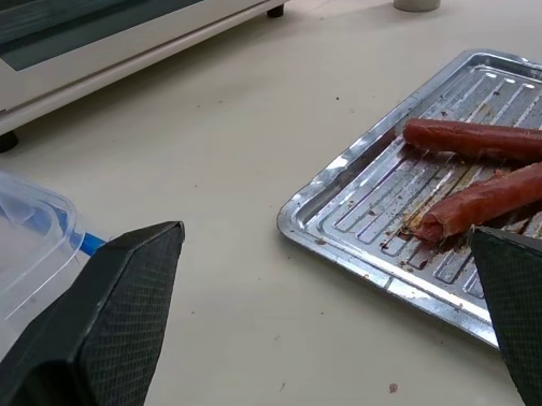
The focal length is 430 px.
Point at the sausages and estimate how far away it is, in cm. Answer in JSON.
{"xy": [493, 140], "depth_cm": 22.6}
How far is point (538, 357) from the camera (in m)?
0.074
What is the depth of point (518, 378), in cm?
8.0
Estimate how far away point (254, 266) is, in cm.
18.3
